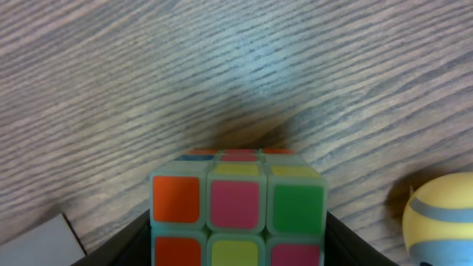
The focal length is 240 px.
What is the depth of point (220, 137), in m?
0.138
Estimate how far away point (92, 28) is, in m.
0.137
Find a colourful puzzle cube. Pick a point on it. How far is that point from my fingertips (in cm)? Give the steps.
Where the fingertips would meet: at (233, 220), depth ≈ 9.5 cm
Colourful puzzle cube: at (235, 250), depth ≈ 7.4 cm
Ahead = object depth − fingertip depth = 7.4 − 9.5 = -2.1 cm
Right of the fingertips ≈ 0.0 cm
Down from the fingertips ≈ 0.2 cm
Straight-line distance = √(ahead² + right² + down²) = √((-2.1)² + 0.0² + 0.2²) = 2.1 cm
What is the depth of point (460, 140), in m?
0.130
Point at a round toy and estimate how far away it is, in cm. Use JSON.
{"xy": [437, 219], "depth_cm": 10.0}
